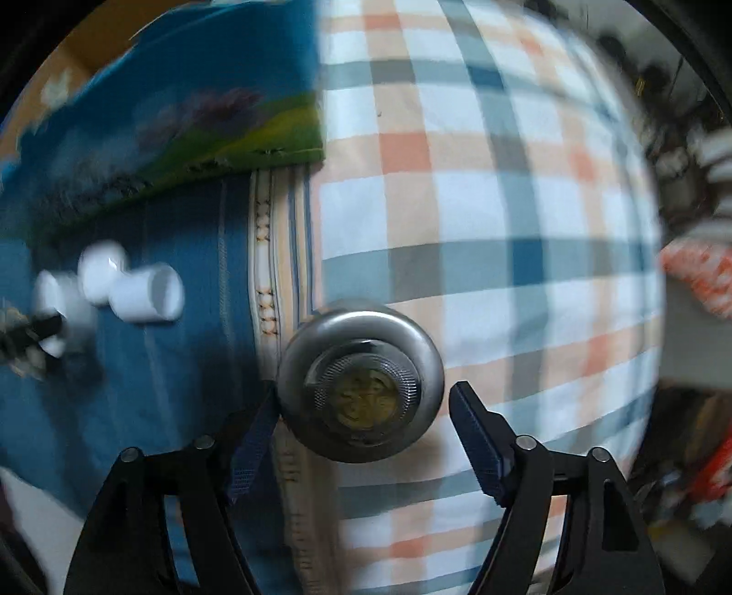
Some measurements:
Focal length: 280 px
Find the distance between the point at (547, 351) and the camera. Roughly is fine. Approximately 159 mm
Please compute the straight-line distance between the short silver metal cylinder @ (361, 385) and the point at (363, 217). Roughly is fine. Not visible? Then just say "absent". Approximately 93 mm
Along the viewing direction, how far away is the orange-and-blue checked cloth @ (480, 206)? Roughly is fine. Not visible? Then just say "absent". Approximately 153 mm
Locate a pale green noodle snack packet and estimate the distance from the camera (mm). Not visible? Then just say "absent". absent
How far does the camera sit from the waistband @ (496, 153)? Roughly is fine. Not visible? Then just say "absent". absent
